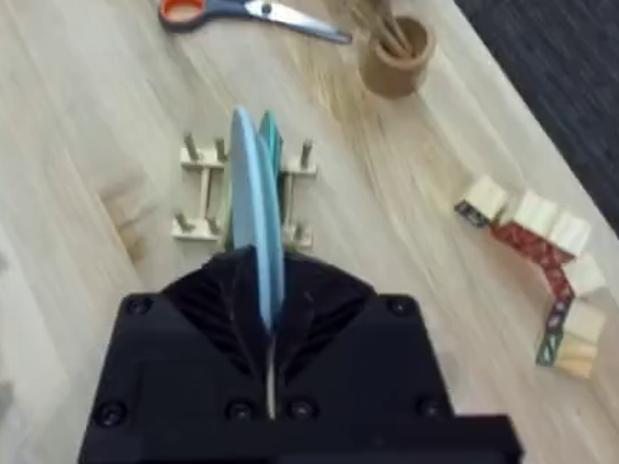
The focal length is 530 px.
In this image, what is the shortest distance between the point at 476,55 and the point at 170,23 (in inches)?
12.14

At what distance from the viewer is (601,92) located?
1.531 meters

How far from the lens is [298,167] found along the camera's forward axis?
0.494 metres

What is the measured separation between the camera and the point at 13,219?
466mm

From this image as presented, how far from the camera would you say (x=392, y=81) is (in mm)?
496

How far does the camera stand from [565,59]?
1546mm

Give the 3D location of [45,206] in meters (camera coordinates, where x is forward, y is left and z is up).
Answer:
(0.472, 0.247, 0.024)

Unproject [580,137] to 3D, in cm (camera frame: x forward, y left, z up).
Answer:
(149.6, -73.5, 25.9)

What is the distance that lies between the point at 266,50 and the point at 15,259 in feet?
1.027

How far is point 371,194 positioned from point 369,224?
0.096 feet

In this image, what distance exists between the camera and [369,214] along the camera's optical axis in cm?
49.8

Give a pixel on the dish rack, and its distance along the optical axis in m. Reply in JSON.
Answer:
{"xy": [206, 194], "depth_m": 0.480}

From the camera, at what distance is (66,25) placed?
0.512 m

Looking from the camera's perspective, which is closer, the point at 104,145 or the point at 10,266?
the point at 10,266

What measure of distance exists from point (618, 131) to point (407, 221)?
128.4 centimetres

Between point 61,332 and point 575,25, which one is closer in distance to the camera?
point 61,332

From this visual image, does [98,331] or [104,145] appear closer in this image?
[98,331]

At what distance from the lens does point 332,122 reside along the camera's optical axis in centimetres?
51.4

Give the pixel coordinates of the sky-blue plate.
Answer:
(262, 221)
